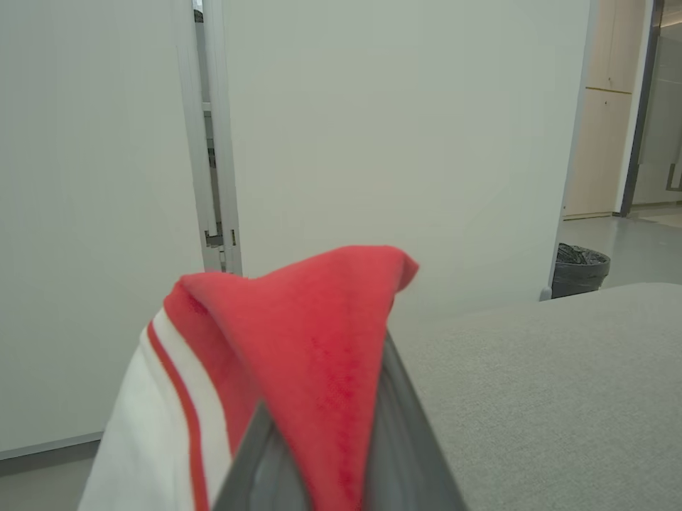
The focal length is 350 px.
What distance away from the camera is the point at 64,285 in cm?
64.3

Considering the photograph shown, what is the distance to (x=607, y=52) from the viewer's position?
2.94 metres

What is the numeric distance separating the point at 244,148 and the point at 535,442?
2.181 feet

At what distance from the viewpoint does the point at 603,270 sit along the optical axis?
3.738 ft

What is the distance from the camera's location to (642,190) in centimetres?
336.8

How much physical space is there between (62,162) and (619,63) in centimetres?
409.1

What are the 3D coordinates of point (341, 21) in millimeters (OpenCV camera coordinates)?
(1, -479, 702)

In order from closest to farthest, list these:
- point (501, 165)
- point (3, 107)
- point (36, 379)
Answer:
point (3, 107)
point (36, 379)
point (501, 165)

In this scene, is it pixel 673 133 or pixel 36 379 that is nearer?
pixel 36 379

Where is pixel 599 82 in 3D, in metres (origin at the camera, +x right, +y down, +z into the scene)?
(2.230, -1.491, 2.991)

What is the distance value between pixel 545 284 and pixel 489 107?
1.941 feet

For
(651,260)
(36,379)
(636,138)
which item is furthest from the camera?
(636,138)

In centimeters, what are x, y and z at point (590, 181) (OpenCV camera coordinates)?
(229.4, -68.4, 324.4)

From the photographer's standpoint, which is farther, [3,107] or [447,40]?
[447,40]

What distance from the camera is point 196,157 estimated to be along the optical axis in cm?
67.7

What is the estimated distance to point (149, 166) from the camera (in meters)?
0.65

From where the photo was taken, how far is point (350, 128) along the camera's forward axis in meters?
0.77

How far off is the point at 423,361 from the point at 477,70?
0.72m

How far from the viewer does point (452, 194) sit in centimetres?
90.6

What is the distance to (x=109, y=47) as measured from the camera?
1.892 ft

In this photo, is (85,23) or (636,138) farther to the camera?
(636,138)

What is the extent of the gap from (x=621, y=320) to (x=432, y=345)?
0.35 meters

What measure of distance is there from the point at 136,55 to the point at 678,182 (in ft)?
15.63
